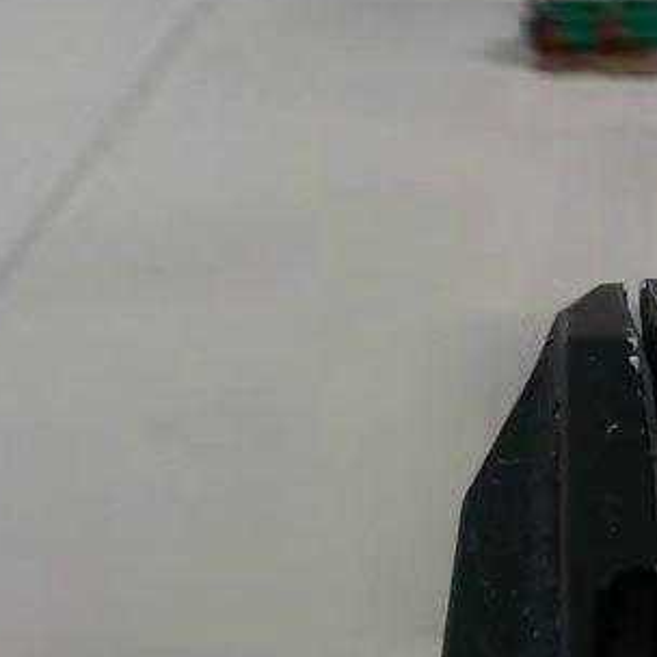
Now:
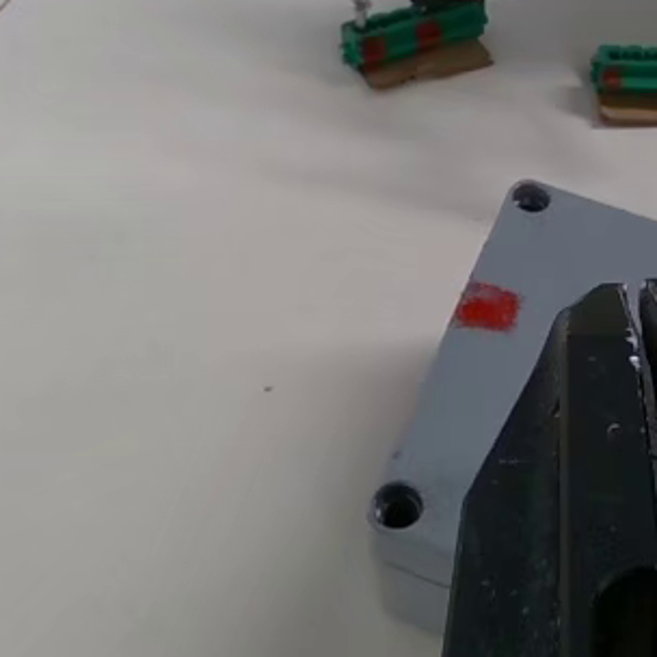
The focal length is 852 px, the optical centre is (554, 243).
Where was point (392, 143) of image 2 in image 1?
[582, 121]
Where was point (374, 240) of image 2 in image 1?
[573, 216]
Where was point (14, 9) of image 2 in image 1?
[221, 8]
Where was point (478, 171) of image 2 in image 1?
out of view
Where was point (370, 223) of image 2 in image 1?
[567, 199]
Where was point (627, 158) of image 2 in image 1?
out of view
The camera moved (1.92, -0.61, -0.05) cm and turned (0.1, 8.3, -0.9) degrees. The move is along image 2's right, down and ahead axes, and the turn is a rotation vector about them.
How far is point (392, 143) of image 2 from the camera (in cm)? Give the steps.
Match in image 1: (582, 121)
Lens distortion: small
With the camera's turn undone = (582, 121) rotated by (-0.1, -8.3, 0.9) degrees = (460, 121)
Shift in x = 460 − 392 = 68 px
Pixels from centre = 460 − 554 = -94 px
Depth = (focal length × move right − pixels from centre × move ahead) ÷ shift = (852 × 1.92 − (-94) × (-0.05)) ÷ 68 = (1635.84 − 4.7) ÷ 68 = 1631.14 ÷ 68 = 24.0 cm
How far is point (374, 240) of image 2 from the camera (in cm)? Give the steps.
Match in image 1: (573, 216)
Lens distortion: small
With the camera's turn undone = (573, 216) rotated by (-0.1, -8.3, 0.9) degrees = (449, 217)
Shift in x = 449 − 374 = 75 px
Pixels from centre = 449 − 554 = -105 px
Depth = (focal length × move right − pixels from centre × move ahead) ÷ shift = (852 × 1.92 − (-105) × (-0.05)) ÷ 75 = (1635.84 − 5.25) ÷ 75 = 1630.59 ÷ 75 = 21.7 cm
